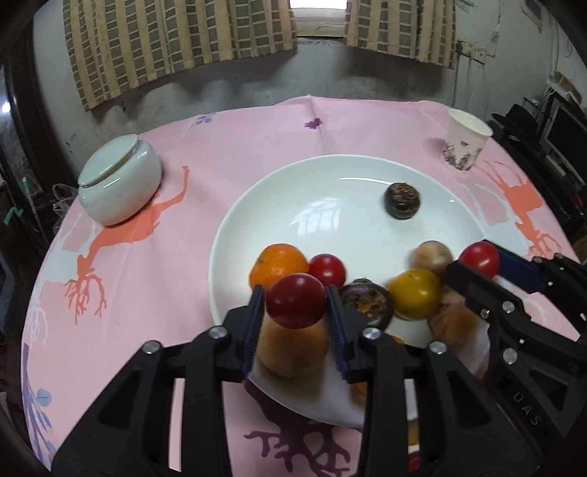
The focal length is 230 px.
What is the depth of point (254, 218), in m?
0.208
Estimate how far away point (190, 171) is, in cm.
28.0
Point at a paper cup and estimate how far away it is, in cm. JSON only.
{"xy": [467, 136], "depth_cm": 21.2}
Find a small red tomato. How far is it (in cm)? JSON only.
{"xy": [327, 267], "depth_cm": 15.9}
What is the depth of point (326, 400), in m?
0.111
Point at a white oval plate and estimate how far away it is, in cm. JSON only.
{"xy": [323, 204], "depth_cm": 23.0}
